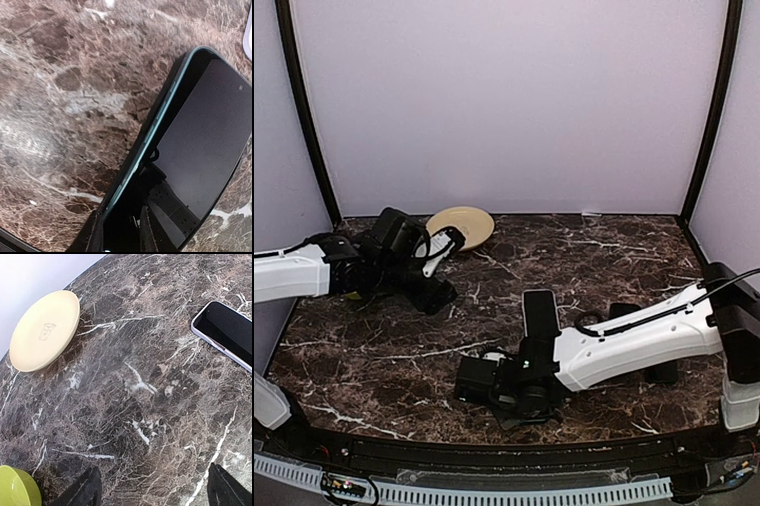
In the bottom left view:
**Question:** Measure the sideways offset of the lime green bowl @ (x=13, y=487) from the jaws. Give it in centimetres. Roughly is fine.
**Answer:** left by 26 cm

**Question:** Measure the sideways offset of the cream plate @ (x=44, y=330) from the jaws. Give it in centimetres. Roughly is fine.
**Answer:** left by 24 cm

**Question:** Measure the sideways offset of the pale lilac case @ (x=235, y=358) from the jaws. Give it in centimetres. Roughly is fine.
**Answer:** right by 12 cm

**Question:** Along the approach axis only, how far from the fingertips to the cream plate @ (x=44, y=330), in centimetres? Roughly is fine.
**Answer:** 29 cm

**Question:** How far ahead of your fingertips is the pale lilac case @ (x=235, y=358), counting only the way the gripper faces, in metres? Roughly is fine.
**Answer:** 0.17 m

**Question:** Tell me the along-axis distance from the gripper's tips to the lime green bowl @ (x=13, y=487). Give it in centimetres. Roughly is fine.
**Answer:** 6 cm

